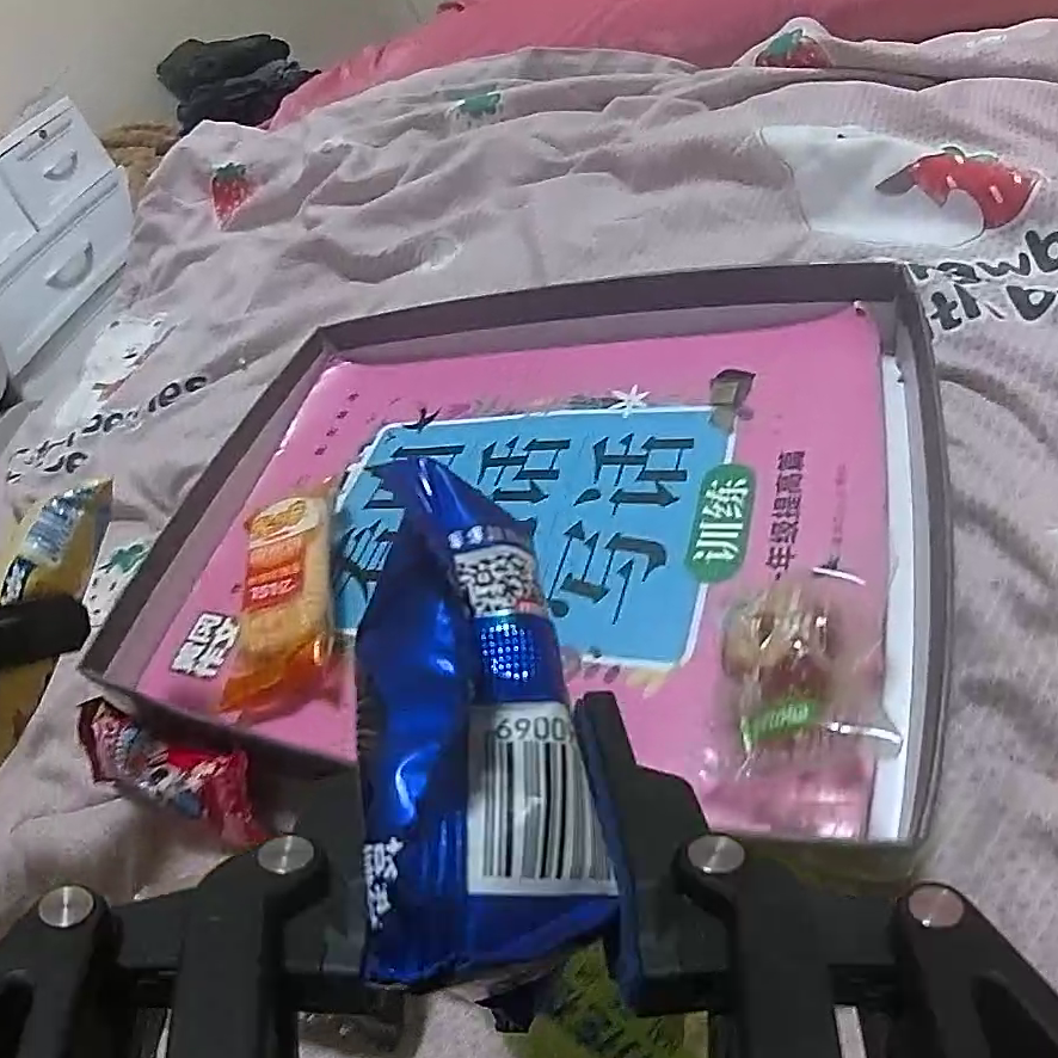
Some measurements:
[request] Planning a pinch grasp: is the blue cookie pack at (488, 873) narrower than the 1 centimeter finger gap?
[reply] no
